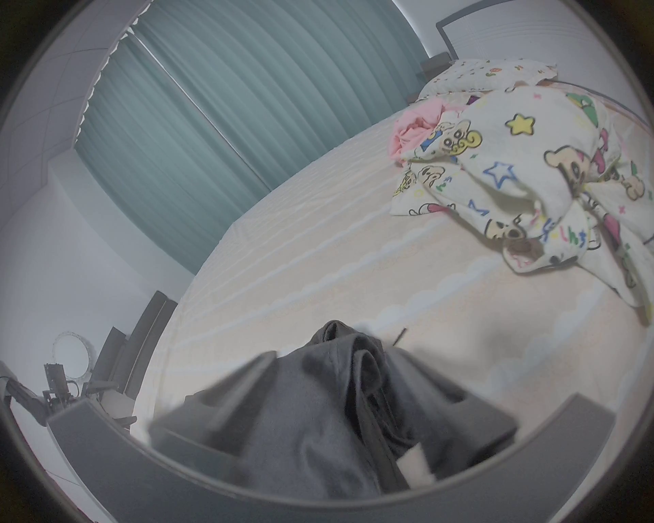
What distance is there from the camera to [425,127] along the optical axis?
238 millimetres

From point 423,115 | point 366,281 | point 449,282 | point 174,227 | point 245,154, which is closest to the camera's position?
point 449,282

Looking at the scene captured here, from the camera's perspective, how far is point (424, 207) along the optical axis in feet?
0.613

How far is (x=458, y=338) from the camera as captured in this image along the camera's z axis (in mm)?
99

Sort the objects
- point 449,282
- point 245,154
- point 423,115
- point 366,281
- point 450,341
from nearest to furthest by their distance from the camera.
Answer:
point 450,341 < point 449,282 < point 366,281 < point 423,115 < point 245,154

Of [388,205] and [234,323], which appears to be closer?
[388,205]

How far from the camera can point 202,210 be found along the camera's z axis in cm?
151.1

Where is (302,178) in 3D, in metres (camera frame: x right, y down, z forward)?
(-0.110, -0.383, 0.767)

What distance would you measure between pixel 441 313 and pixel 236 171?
166.8cm

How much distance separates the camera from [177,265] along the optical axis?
1852mm

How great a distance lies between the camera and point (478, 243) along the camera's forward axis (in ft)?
0.428

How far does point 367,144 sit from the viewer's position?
576 mm

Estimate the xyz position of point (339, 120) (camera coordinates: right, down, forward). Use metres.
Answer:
(0.096, -1.053, 1.099)

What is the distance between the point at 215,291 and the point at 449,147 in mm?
568

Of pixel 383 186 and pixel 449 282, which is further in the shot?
pixel 383 186

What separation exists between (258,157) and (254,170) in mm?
115

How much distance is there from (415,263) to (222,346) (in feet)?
1.018

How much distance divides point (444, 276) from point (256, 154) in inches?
61.05

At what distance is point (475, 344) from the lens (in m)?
0.089

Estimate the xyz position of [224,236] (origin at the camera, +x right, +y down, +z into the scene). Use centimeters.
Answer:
(-67.5, -16.9, 106.6)

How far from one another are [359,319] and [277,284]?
0.165 metres

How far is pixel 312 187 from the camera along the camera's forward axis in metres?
0.551

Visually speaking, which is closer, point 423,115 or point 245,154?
point 423,115
